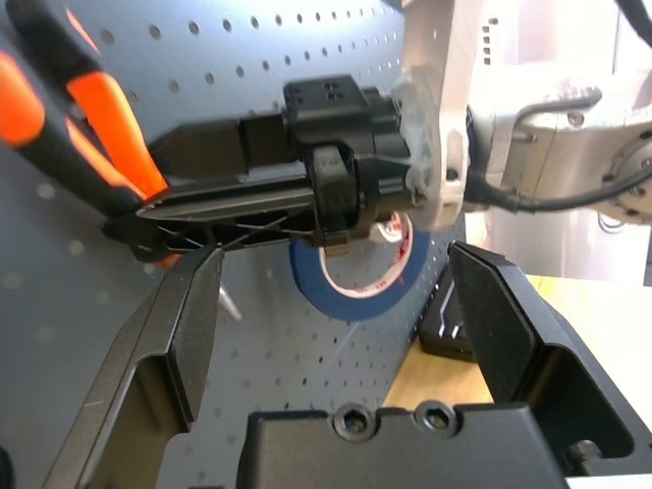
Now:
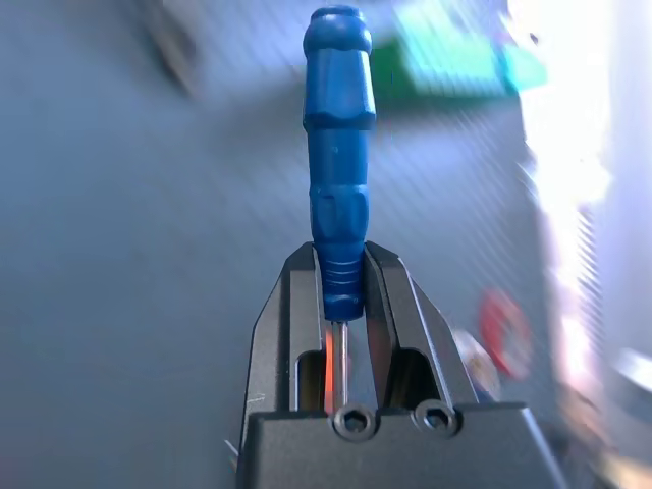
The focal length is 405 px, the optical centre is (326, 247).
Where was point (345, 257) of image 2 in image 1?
moved
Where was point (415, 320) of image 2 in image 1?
on the gripper
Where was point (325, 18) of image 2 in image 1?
out of view
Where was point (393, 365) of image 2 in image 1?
on the gripper
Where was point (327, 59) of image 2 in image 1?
out of view
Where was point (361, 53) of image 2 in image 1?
out of view
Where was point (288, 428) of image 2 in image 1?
on the gripper
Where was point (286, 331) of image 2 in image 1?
on the gripper
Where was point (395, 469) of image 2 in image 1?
on the gripper
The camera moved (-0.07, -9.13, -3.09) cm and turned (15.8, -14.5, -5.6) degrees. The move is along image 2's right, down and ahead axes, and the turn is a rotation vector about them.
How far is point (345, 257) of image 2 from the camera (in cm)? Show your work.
In image 1: it moved, so can't triangulate
Depth: about 11.8 cm
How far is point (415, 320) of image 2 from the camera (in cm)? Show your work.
In image 1: it moves with the camera, so can't triangulate
Depth: about 9.2 cm
